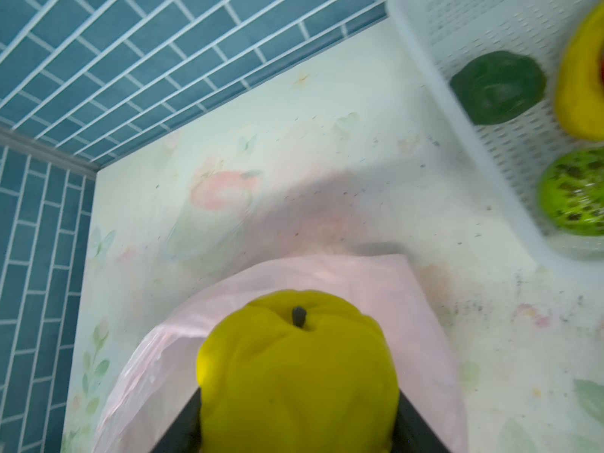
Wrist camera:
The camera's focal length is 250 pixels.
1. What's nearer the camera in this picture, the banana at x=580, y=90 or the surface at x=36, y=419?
The banana at x=580, y=90 is nearer.
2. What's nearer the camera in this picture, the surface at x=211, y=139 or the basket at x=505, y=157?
The basket at x=505, y=157 is nearer.
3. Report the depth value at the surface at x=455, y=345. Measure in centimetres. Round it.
Around 29 cm.
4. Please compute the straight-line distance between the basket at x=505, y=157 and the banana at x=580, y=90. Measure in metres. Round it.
I'd say 0.08 m.
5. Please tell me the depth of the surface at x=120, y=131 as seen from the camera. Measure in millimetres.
About 619 mm from the camera.
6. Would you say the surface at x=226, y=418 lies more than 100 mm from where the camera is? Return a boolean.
False
